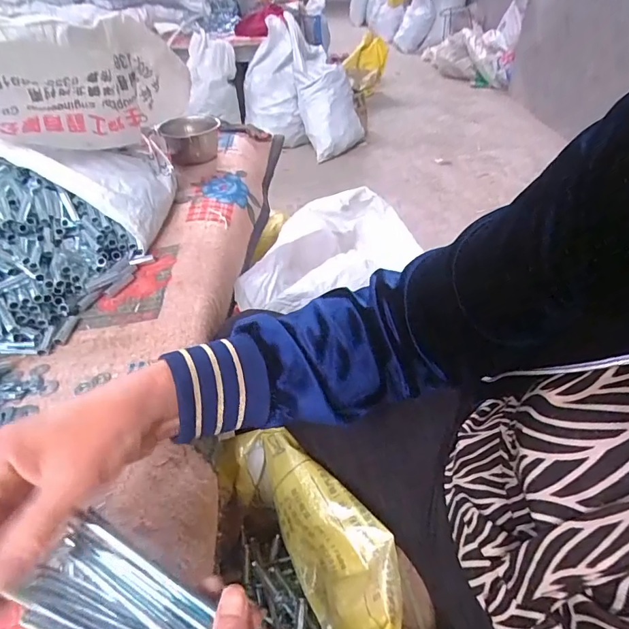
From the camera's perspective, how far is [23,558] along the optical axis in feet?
0.722

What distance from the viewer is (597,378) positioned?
223mm

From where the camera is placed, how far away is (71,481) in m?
0.234

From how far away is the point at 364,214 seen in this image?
843 millimetres

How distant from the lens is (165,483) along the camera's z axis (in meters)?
0.361

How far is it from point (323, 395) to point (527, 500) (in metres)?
0.149

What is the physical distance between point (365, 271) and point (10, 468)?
53.0 cm

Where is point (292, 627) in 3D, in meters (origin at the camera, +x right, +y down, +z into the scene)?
(-0.024, 0.337, 0.469)

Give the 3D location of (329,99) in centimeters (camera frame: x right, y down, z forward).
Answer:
(7.2, -105.5, 213.6)

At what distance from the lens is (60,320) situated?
52.5cm

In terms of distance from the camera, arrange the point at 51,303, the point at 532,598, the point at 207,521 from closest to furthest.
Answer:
the point at 532,598 → the point at 207,521 → the point at 51,303

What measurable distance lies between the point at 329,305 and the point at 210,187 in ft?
1.686

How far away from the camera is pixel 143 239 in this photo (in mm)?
612

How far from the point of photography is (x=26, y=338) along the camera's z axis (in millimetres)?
488

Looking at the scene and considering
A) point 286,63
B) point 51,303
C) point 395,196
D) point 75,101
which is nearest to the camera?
point 51,303

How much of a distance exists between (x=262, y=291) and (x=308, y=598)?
439mm

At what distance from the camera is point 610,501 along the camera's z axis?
22.6cm

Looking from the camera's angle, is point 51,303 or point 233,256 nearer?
point 51,303

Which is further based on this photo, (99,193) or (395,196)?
(395,196)

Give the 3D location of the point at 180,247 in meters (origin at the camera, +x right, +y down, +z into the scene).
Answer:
(-0.191, -0.095, 0.620)

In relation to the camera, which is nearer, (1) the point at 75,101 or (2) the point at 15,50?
(2) the point at 15,50

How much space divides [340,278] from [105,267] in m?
0.327

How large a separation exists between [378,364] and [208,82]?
2.138m
